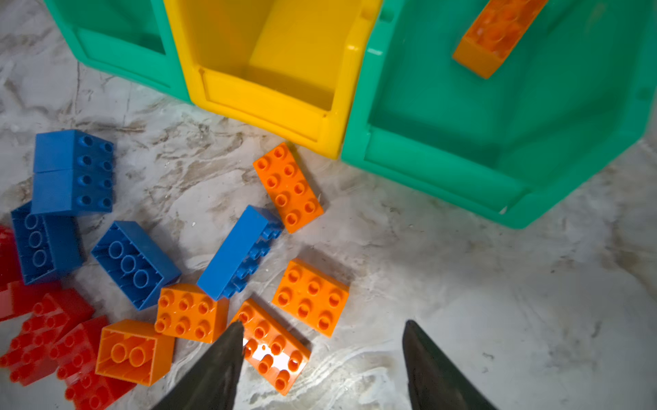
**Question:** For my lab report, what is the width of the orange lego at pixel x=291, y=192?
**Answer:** 1.2 inches

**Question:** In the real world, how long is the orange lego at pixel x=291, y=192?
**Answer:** 2.5 inches

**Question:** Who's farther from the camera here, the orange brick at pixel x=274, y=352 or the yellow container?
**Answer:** The yellow container

